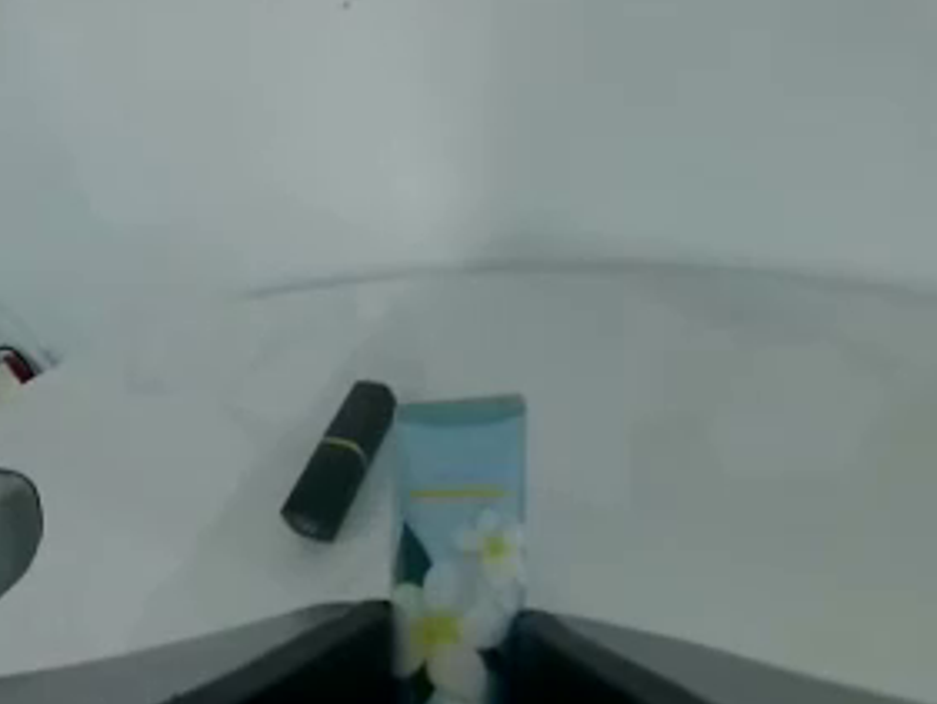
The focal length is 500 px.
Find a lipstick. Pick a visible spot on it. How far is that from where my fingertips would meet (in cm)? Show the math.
Where the fingertips would meet: at (427, 586), depth ≈ 10.7 cm
Lipstick: at (338, 458), depth ≈ 20.4 cm
Ahead = object depth − fingertip depth = 20.4 − 10.7 = 9.7 cm
Right of the fingertips ≈ -4.3 cm
Down from the fingertips ≈ -0.8 cm
Straight-line distance = √(ahead² + right² + down²) = √(9.7² + (-4.3)² + (-0.8)²) = 10.6 cm
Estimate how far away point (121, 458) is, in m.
0.263
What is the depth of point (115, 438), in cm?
27.7
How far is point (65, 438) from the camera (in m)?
0.289
